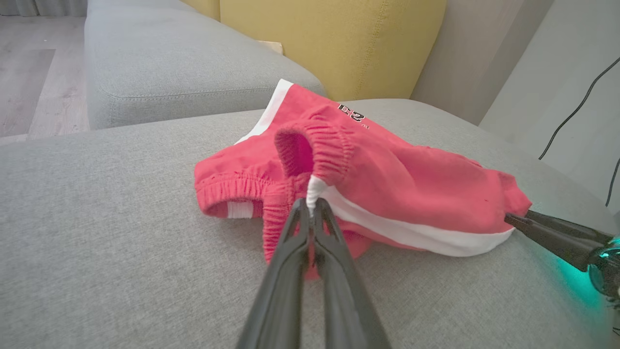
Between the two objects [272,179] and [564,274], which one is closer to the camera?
[272,179]

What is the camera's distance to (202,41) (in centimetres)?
66.1

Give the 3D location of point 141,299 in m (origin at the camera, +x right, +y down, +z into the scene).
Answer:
(-0.095, 0.065, 0.130)

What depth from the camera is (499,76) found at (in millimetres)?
760

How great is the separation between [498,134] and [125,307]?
116.5 cm

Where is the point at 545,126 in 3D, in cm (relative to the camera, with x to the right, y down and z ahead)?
(80.7, -20.3, 77.6)

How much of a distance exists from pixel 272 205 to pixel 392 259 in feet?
0.362

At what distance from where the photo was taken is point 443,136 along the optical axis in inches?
16.01

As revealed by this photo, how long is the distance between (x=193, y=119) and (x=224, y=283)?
247 millimetres

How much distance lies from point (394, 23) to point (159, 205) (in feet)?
2.237

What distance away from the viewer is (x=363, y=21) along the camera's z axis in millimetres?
601

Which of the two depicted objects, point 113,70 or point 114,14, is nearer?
point 113,70

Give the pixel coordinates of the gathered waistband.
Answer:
(329,150)

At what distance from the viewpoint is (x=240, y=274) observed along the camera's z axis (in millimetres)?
152

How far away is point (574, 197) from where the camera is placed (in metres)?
0.360

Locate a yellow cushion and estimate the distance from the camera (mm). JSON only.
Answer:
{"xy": [329, 44], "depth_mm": 700}

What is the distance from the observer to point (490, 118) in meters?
0.902

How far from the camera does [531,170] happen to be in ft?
1.267

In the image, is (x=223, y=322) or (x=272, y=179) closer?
(x=223, y=322)
